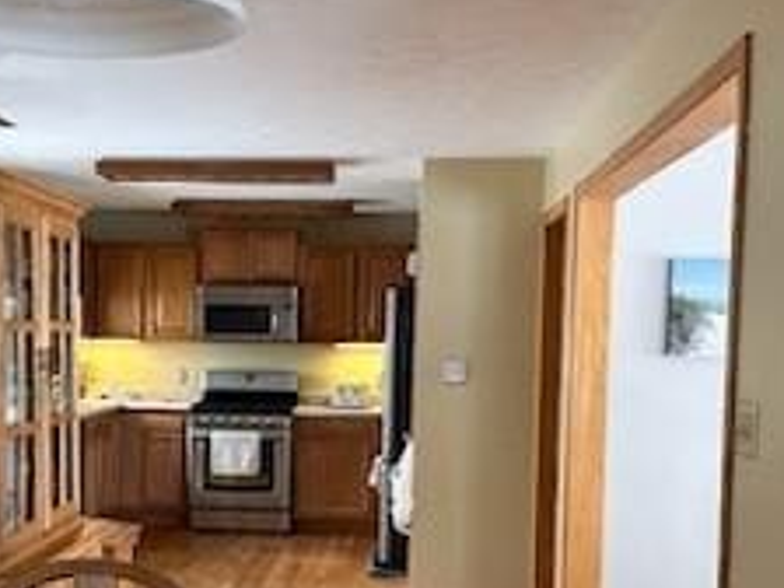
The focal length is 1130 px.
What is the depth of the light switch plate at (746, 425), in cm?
220.9
